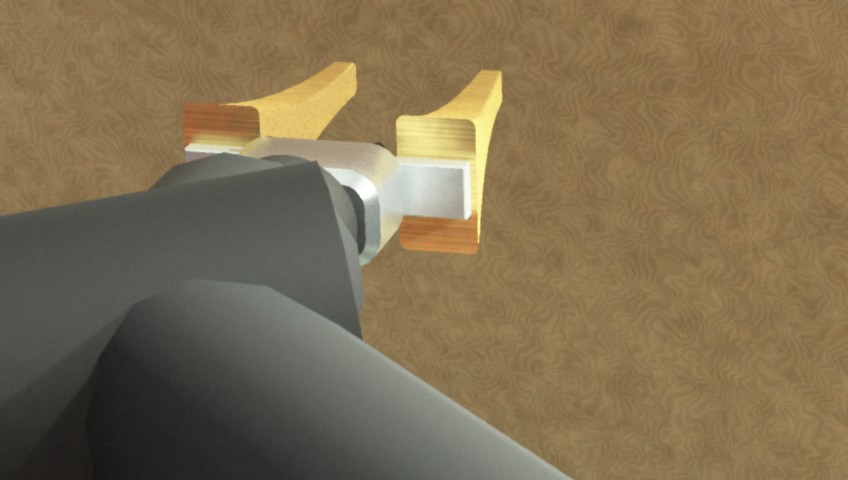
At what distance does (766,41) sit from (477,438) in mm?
425

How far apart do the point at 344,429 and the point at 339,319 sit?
8.5 centimetres

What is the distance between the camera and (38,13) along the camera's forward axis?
4.176ft

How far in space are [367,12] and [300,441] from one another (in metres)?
0.480

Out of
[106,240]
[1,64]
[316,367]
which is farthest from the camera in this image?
[1,64]

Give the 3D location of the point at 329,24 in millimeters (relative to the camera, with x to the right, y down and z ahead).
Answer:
(-35, -79, 1202)

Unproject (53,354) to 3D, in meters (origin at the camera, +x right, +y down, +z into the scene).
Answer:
(-0.090, 0.028, 0.797)

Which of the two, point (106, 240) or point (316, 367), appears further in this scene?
point (106, 240)

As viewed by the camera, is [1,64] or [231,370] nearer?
[231,370]

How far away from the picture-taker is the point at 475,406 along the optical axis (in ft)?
4.376

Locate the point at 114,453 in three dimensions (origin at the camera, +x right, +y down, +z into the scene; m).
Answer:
(-0.074, 0.051, 0.784)

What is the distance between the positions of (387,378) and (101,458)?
0.087 meters

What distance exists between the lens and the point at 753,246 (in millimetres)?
1188

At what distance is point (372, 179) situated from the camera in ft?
3.094

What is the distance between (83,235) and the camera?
32.06 inches

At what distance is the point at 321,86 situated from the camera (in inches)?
41.16

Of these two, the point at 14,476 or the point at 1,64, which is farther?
the point at 1,64

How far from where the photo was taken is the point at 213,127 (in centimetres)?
98.6

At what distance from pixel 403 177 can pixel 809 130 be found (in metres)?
0.216

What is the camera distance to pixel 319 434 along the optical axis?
0.723m

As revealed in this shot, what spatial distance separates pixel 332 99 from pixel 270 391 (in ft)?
1.037

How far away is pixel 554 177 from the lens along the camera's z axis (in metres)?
1.209

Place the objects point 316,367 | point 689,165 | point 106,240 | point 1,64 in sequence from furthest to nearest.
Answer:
point 1,64 → point 689,165 → point 106,240 → point 316,367
